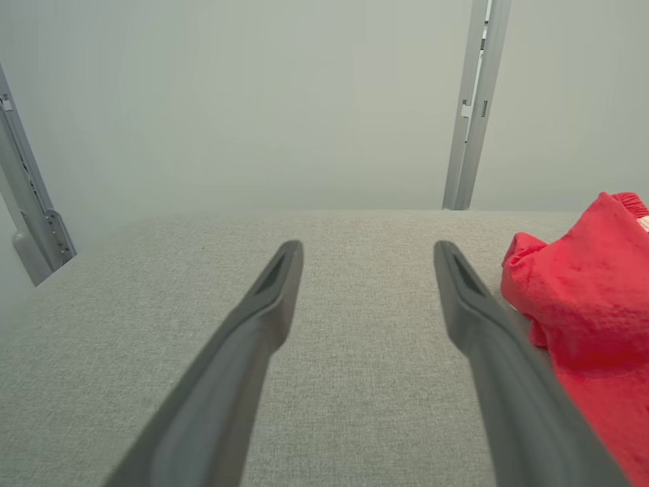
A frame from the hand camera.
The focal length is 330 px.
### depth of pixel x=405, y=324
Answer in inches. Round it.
~11 in

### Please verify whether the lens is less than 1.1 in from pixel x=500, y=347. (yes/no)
No

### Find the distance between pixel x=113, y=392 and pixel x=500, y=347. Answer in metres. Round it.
~0.27 m

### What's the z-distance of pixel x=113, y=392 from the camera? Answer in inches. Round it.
~10 in

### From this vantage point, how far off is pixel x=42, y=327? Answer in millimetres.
~315 mm

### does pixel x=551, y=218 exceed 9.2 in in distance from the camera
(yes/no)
Yes

